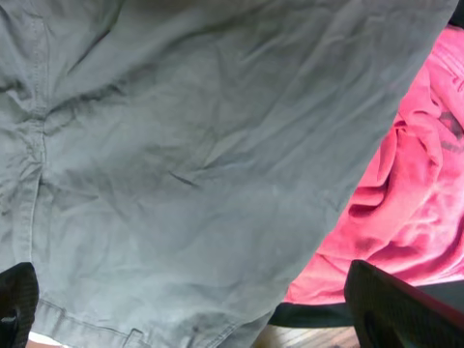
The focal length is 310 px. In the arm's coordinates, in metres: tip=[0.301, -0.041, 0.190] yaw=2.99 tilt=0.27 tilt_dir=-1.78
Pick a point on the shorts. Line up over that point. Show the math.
Shorts: at (171, 165)
Where the gripper would land: (186, 179)
Offset right in the picture ~ -0.013 m
Offset up in the picture ~ 0.012 m
Picture right, in the arm's axes = (cos(yaw), sin(yaw)) = (cos(2.99), sin(2.99)) = (-0.989, 0.151)
Picture up, in the arm's axes = (-sin(yaw), cos(yaw)) = (-0.151, -0.989)
Move = offset right * picture right + offset up * picture up = -0.013 * (-0.989, 0.151) + 0.012 * (-0.151, -0.989) = (0.011, -0.014) m
Goal = tip + move = (0.301, -0.041) + (0.011, -0.014) = (0.312, -0.055) m
Distance to move = sqrt(0.011**2 + (-0.014)**2) = 0.018 m
Lined up already (within 0.02 m)? 0.018 < 0.02, so yes
